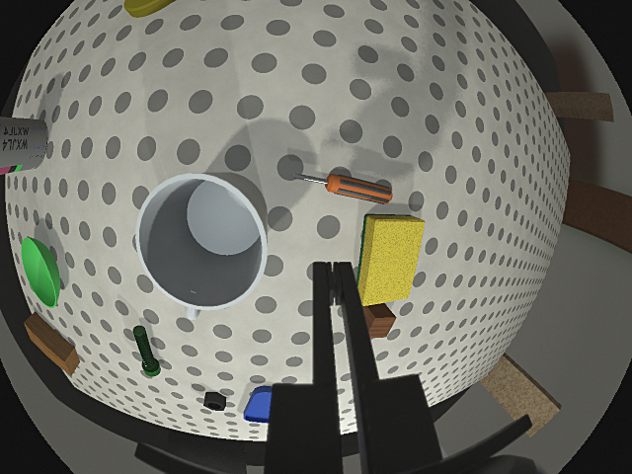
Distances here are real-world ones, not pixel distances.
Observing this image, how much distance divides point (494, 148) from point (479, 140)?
0.051 metres

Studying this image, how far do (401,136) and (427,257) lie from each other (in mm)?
165

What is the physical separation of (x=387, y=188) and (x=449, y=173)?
0.115m

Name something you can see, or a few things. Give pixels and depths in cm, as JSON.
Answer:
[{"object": "sponge", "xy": [388, 257], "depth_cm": 21.5}, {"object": "screwdriver", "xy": [353, 188], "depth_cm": 19.5}, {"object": "nut", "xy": [216, 399], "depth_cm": 25.3}, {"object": "bolt", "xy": [146, 353], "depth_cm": 19.4}, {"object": "cube", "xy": [378, 320], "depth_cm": 23.5}, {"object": "mug", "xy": [203, 239], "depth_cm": 19.1}]

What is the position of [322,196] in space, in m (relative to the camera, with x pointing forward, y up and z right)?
(0.210, 0.041, 0.006)

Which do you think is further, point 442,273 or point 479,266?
point 479,266

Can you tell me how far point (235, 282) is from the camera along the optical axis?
144 mm

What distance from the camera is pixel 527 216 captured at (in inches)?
12.89

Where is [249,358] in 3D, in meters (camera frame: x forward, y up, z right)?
(0.255, -0.174, -0.095)

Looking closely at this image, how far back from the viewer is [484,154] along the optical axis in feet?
0.794

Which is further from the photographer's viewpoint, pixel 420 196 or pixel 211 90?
pixel 420 196

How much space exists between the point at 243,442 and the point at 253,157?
5.823ft

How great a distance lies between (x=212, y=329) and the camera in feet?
0.750

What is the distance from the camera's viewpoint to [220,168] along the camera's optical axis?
17.9 centimetres

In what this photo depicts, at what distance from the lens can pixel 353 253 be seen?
0.237 meters

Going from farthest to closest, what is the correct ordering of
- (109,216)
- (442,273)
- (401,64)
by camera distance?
(442,273) → (401,64) → (109,216)

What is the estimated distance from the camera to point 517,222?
31.8cm

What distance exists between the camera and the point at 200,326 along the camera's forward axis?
22.4cm
